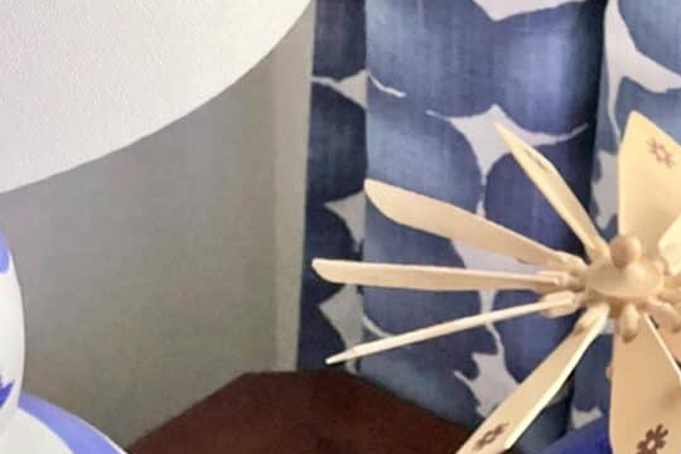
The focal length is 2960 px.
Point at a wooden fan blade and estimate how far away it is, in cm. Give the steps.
Pixel: (459, 325)
Edges: (327, 360), (575, 298)
Span in pixels = sqrt((575 - 327)^2 + (360 - 298)^2) = 256 px
Actual span: about 10.9 cm
Depth = focal length * actual span / span in pixels = 2960 * 10.9 / 256 = 126.0 cm
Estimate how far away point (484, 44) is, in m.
1.603
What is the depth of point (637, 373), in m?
1.244
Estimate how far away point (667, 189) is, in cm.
131.6
